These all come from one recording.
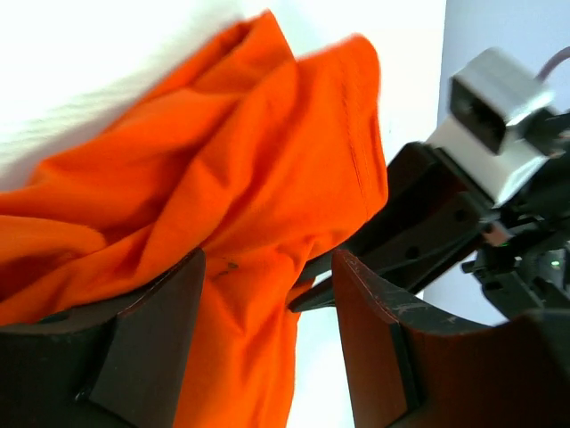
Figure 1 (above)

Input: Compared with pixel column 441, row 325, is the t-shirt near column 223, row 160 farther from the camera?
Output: yep
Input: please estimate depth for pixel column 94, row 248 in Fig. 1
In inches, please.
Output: About 4.4 inches.
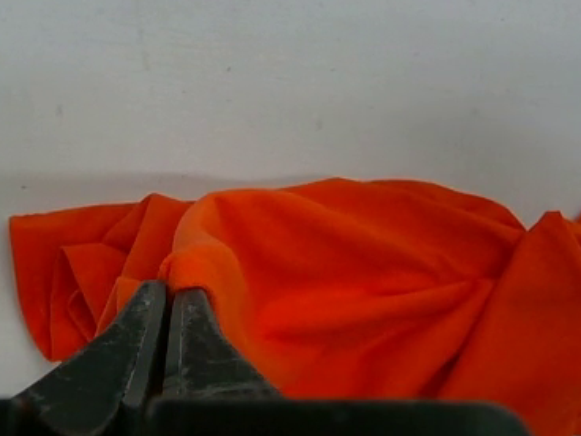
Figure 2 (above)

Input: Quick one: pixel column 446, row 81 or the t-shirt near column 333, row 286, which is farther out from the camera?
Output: Pixel column 446, row 81 is the more distant one.
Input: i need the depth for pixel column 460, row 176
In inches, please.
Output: 17.4 inches, roughly.
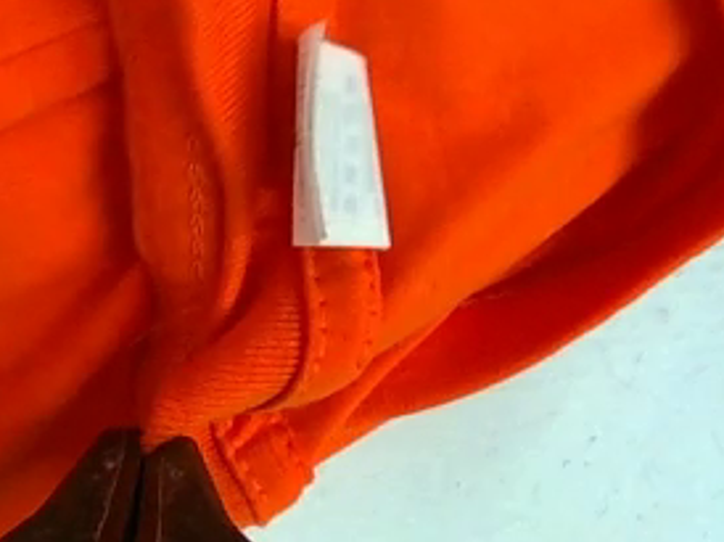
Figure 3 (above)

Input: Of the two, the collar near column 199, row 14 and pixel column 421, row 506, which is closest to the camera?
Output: It's the collar near column 199, row 14.
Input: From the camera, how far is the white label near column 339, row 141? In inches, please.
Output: About 5.3 inches.
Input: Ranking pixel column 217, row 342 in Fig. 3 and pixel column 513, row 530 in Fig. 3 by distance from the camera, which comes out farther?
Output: Pixel column 513, row 530 in Fig. 3 lies farther out.
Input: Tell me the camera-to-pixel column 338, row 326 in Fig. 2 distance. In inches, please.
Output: Somewhere near 13.9 inches.
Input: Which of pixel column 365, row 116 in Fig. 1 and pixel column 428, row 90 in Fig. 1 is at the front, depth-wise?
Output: Pixel column 365, row 116 in Fig. 1.
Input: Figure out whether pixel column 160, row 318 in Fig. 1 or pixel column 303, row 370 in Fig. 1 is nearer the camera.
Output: Pixel column 160, row 318 in Fig. 1 is the nearer one.
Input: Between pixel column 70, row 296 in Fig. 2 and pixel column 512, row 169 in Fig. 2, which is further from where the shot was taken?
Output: Pixel column 512, row 169 in Fig. 2 lies farther out.
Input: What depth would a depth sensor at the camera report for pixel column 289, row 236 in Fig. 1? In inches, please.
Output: I'd estimate 6.6 inches.
